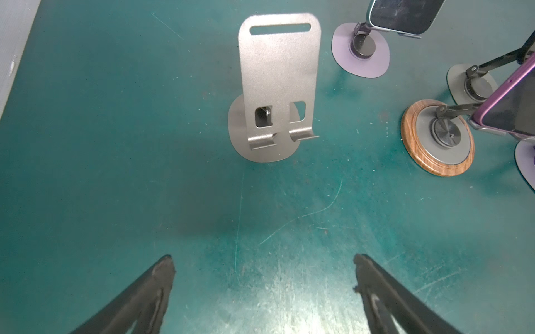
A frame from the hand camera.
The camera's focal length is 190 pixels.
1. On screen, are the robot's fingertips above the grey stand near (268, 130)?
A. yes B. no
B. no
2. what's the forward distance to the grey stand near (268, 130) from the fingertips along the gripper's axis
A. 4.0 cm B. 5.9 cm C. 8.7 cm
C. 8.7 cm
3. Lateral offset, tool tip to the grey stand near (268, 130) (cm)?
0.5 cm right
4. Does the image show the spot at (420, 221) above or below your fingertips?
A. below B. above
B. above
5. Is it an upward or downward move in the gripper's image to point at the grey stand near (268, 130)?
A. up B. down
A. up
